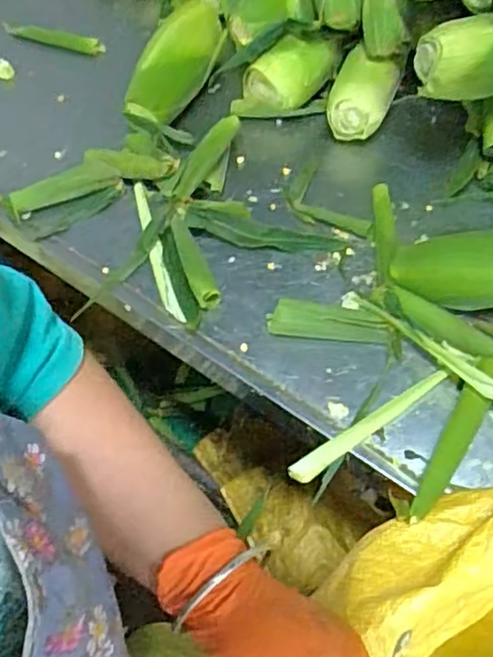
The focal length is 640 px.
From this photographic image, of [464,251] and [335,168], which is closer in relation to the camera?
[464,251]

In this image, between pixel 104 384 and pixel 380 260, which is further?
pixel 380 260

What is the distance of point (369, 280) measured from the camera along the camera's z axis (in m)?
0.673

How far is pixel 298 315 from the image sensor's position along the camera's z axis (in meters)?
0.639

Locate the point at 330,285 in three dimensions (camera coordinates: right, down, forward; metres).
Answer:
(0.088, -0.045, 0.675)

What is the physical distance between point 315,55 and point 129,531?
0.623 meters

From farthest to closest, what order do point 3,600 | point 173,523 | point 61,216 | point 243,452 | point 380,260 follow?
point 243,452 → point 61,216 → point 380,260 → point 173,523 → point 3,600

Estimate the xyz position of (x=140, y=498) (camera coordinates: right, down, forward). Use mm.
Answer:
(-58, 94, 356)

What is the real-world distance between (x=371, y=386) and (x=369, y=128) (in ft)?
1.084

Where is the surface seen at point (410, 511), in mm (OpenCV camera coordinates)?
(134, 149, 510)

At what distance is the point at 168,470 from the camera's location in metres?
0.365

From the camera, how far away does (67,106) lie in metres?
0.873

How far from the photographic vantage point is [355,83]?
0.731 m

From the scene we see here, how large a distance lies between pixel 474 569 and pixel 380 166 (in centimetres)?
48.9

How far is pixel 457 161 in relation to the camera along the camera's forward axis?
0.739 meters

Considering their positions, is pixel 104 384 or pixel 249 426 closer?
pixel 104 384

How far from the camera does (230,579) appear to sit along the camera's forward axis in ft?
1.109

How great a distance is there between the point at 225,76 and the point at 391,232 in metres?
0.285

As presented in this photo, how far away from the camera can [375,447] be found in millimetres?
567

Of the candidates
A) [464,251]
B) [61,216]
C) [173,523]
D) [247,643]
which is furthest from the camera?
[61,216]

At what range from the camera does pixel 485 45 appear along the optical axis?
612 mm

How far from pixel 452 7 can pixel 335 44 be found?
0.487 feet

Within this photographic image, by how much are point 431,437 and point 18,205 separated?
0.519 m
